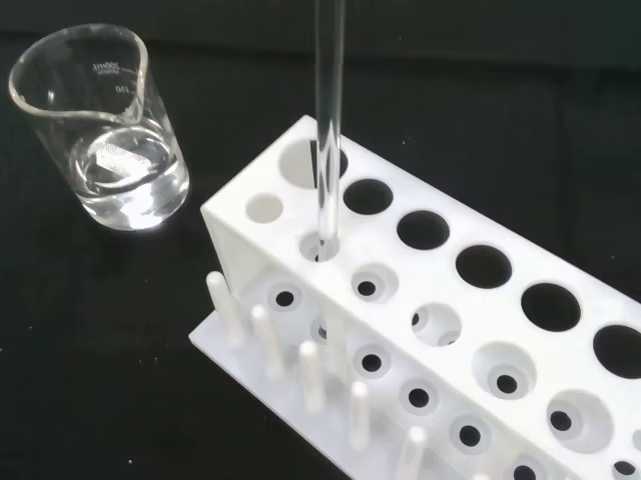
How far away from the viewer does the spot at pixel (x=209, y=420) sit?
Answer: 0.300 m.
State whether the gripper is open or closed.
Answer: The gripper isn't visible in the photo, so its state can't be told.
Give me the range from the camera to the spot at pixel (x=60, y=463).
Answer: 0.293 m.
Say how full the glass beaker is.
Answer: Partly filled with clear liquid
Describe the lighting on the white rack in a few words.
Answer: Bright, slightly washed out
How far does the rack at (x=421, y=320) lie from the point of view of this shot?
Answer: 0.246 m.
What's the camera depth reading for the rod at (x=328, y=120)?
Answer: 0.193 m.
